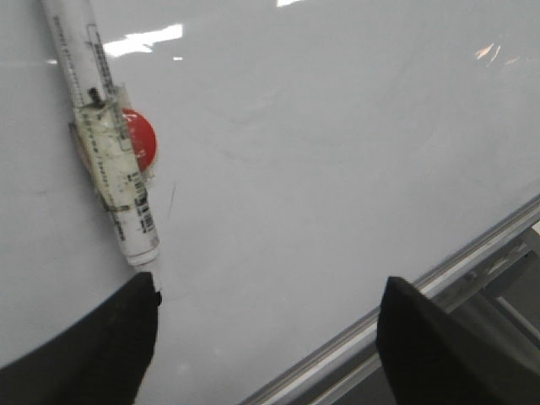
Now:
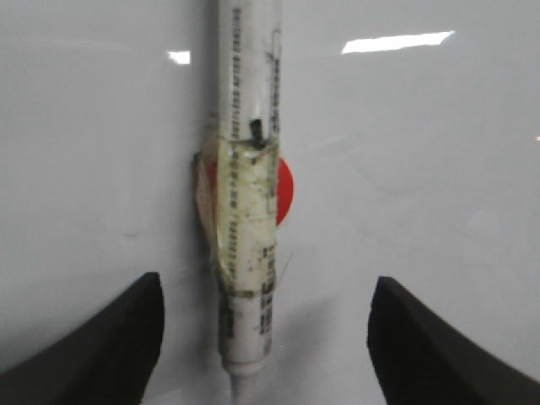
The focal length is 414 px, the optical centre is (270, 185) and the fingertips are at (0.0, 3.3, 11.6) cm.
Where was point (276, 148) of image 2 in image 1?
[116, 105]
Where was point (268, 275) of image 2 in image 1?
[138, 193]
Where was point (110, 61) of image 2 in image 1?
out of view
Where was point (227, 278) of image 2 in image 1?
[108, 201]
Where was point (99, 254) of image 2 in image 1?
[22, 210]
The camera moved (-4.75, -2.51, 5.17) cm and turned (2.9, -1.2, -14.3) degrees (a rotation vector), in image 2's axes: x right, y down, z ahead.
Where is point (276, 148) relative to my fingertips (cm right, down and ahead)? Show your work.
In image 1: (116, 105)
Lens distortion: small
With the camera's turn undone = (116, 105) rotated by (-2.9, 1.2, 14.3) degrees = (149, 93)
Shift in x = 149 - 276 = -127 px
Pixels from centre = 149 - 270 = -121 px
Depth = (focal length × move right - pixels from centre × move ahead) / shift = (414 × (-4.75) - (-121) × 5.17) / (-127) = (-1966.5 - (-625.57)) / (-127) = -1340.93 / (-127) = 10.6 cm
Right of the camera = (x - centre x) × depth / focal length = (276 - 270) × 10.6 / 414 = 0.2 cm
Down from the camera = (y - centre y) × depth / focal length = (148 - 185) × 10.6 / 414 = -0.9 cm
Offset = (right, down, depth) - fingertips = (0.2, -0.9, 10.6) - (0.0, 3.3, 11.6) = (0.2, -4.2, -1.0) cm
Between the fingers? no
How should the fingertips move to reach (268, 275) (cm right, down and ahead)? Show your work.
In image 1: (138, 193)
Lens distortion: small
With the camera's turn undone = (138, 193) rotated by (-2.9, 1.2, 14.3) degrees = (147, 182)
Shift in x = 147 - 268 = -121 px
Pixels from centre = 147 - 270 = -123 px
Depth = (focal length × move right - pixels from centre × move ahead) / shift = (414 × (-4.75) - (-123) × 5.17) / (-121) = (-1966.5 - (-635.91)) / (-121) = -1330.59 / (-121) = 11.0 cm
Right of the camera = (x - centre x) × depth / focal length = (268 - 270) × 11.0 / 414 = -0.1 cm
Down from the camera = (y - centre y) × depth / focal length = (275 - 185) × 11.0 / 414 = 2.4 cm
Offset = (right, down, depth) - fingertips = (-0.1, 2.4, 11.0) - (0.0, 3.3, 11.6) = (-0.1, -0.9, -0.6) cm
Between the fingers? maybe
